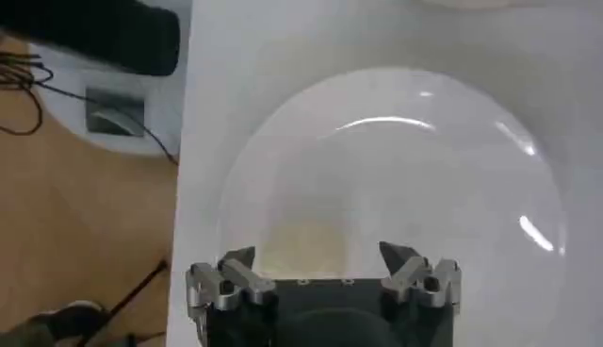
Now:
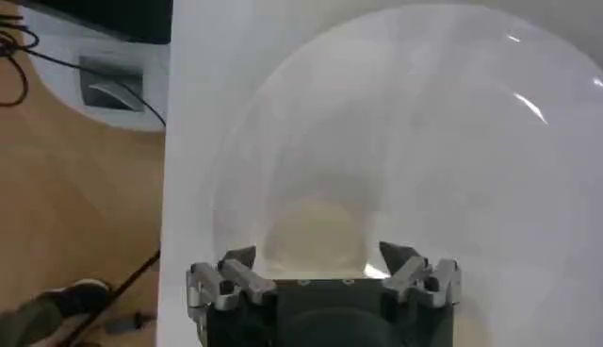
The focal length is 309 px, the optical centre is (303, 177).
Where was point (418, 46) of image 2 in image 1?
[379, 98]
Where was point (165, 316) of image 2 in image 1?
[174, 319]
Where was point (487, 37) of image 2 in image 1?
[430, 91]
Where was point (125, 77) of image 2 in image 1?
[128, 106]
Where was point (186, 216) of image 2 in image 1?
[194, 232]
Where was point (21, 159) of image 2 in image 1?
[21, 183]
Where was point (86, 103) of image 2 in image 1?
[89, 130]
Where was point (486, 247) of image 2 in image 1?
[440, 254]
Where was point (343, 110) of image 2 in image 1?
[322, 146]
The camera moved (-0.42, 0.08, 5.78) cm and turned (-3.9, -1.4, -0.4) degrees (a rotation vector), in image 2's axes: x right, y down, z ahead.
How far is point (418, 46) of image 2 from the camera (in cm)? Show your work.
Match in image 1: (379, 98)
Lens distortion: small
With the camera's turn undone = (379, 98) rotated by (3.9, 1.4, 0.4) degrees = (389, 75)
Disparity in x = 389 - 418 = -29 px
Pixels from centre = 389 - 303 = 86 px
Depth = (focal length * move right - pixels from centre * move ahead) / disparity = (309 * (-0.42) - 86 * 5.78) / (-29) = (-129.78 - 497.08) / (-29) = -626.86 / (-29) = 21.6 cm
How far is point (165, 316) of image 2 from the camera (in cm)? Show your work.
Match in image 1: (174, 319)
Lens distortion: small
With the camera's turn undone = (174, 319) rotated by (3.9, 1.4, 0.4) degrees = (185, 292)
Disparity in y = 292 - 316 = -24 px
Pixels from centre = 292 - 177 = 115 px
Depth = (focal length * move down - pixels from centre * move ahead) / disparity = (309 * 0.08 - 115 * 5.78) / (-24) = (24.72 - 664.7) / (-24) = -639.98 / (-24) = 26.7 cm
